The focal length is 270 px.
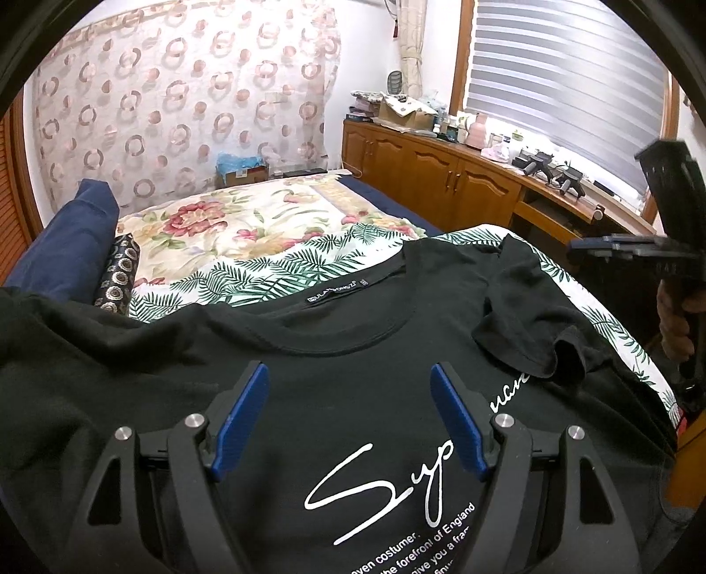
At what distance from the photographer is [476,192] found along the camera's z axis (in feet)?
4.048

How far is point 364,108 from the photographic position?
66.65 inches

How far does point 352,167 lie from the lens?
206.4 centimetres

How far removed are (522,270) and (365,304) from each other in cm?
20.3

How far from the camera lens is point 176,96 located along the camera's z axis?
1.102 m

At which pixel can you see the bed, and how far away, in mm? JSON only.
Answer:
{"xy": [274, 269], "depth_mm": 670}

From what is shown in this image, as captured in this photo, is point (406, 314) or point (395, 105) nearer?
point (406, 314)

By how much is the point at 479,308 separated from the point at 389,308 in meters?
0.091

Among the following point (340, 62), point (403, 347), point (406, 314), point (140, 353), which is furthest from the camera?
point (340, 62)

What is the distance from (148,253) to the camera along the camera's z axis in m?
0.729

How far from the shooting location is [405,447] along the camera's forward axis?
0.472ft

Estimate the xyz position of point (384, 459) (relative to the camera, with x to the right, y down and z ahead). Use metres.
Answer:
(0.020, 0.097, 0.137)

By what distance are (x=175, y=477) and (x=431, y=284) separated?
10.23 inches

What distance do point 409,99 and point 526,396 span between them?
2095mm

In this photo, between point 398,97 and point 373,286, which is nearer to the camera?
point 373,286

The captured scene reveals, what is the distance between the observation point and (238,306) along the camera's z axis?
217 millimetres

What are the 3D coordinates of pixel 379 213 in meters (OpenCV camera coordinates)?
(0.112, -0.313, 1.031)

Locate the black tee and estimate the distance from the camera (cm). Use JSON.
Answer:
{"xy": [353, 353], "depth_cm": 19.4}

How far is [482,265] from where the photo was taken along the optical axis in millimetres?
297
